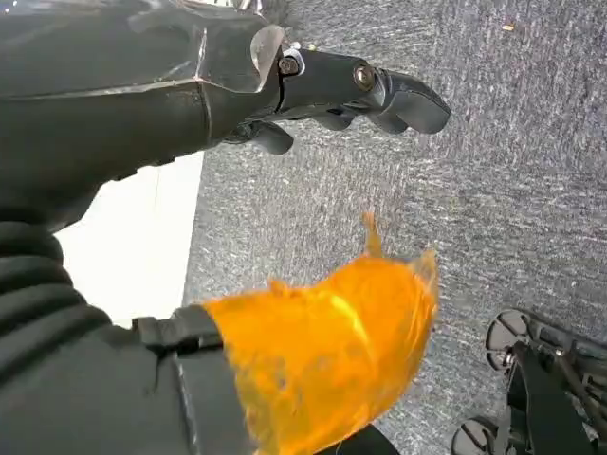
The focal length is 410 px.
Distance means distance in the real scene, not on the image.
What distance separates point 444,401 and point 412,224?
0.859 feet

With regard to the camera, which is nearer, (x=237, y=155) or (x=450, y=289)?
(x=450, y=289)

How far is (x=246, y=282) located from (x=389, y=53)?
1.896 feet

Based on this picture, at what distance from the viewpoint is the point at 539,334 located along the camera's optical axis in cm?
44.4

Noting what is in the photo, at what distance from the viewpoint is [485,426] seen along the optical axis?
0.51 metres

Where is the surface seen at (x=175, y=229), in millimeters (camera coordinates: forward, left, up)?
(1199, 361, -7)

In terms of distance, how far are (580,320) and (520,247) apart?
0.347 ft

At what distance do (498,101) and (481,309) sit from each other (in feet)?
0.90

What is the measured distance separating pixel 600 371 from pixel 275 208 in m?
0.65

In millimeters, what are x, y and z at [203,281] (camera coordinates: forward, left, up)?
(1121, 266, -144)

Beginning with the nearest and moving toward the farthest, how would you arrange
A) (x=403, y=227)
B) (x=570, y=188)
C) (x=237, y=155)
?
(x=570, y=188)
(x=403, y=227)
(x=237, y=155)

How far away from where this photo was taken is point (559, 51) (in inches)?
17.52

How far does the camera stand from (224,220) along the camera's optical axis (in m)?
1.06

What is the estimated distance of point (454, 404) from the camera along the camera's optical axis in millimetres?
551

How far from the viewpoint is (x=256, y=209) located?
3.105ft

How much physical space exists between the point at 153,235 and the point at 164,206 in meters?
0.09

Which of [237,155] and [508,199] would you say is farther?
[237,155]

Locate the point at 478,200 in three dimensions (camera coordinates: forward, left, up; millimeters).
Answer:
(523, -234, 36)

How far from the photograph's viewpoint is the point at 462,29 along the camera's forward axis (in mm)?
549

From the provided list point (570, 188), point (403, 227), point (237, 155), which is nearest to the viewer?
point (570, 188)

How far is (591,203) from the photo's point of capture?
16.41 inches

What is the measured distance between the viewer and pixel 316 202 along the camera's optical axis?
78.5 centimetres
